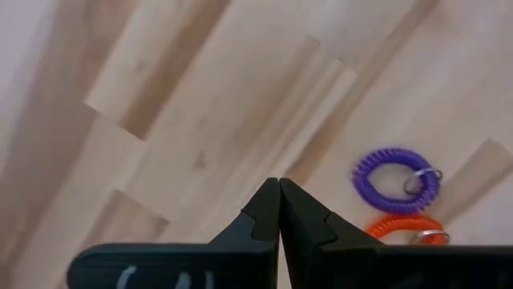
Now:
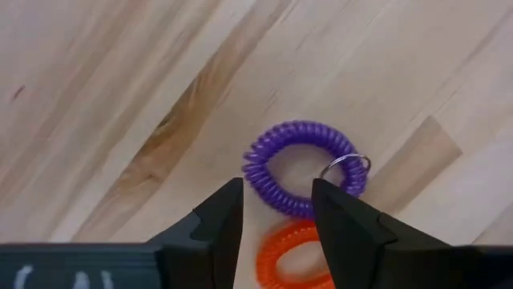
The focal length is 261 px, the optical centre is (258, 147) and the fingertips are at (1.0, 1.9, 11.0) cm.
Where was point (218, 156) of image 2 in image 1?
[334, 173]
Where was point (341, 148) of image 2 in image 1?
[420, 165]
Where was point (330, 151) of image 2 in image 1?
[412, 167]
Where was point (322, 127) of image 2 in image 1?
[406, 151]
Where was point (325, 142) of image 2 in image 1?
[408, 161]
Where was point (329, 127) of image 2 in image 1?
[410, 151]
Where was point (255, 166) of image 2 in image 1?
[360, 179]
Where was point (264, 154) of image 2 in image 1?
[366, 171]
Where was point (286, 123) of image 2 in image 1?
[380, 150]
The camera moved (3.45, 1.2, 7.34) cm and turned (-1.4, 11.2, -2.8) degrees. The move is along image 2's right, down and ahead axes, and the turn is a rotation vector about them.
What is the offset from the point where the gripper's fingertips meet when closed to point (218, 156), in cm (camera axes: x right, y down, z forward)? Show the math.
In image 1: (334, 173)
Lens distortion: small
With the camera's turn undone = (334, 173) rotated by (1.4, -11.2, 2.8) degrees = (280, 168)
Disparity in x = 280 - 218 = 62 px
Pixels from centre = 280 - 258 = 22 px
Depth = (focal length × move right - pixels from centre × move ahead) / disparity = (261 × 3.45 - 22 × 7.34) / 62 = (900.45 - 161.48) / 62 = 738.97 / 62 = 11.9 cm
Right of the camera = (x - centre x) × depth / focal length = (218 - 258) × 11.9 / 261 = -1.8 cm
Down from the camera = (y - centre y) × depth / focal length = (156 - 147) × 11.9 / 261 = 0.4 cm
From the fingertips = (right, down, depth) - fingertips = (-1.8, 0.4, 11.9) - (1.0, 1.9, 11.0) = (-2.8, -1.5, 0.9) cm
Between the fingers? maybe
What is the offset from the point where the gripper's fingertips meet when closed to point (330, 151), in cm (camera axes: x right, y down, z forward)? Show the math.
In image 1: (412, 167)
Lens distortion: small
With the camera's turn undone = (412, 167) rotated by (1.4, -11.2, 2.8) degrees = (349, 165)
Disparity in x = 349 - 330 = 19 px
Pixels from centre = 349 - 258 = 91 px
Depth = (focal length × move right - pixels from centre × move ahead) / disparity = (261 × 3.45 - 91 × 7.34) / 19 = (900.45 - 667.94) / 19 = 232.51 / 19 = 12.2 cm
Right of the camera = (x - centre x) × depth / focal length = (330 - 258) × 12.2 / 261 = 3.4 cm
Down from the camera = (y - centre y) × depth / focal length = (151 - 147) × 12.2 / 261 = 0.2 cm
From the fingertips = (right, down, depth) - fingertips = (3.4, 0.2, 12.2) - (1.0, 1.9, 11.0) = (2.4, -1.7, 1.2) cm
Between the fingers? no
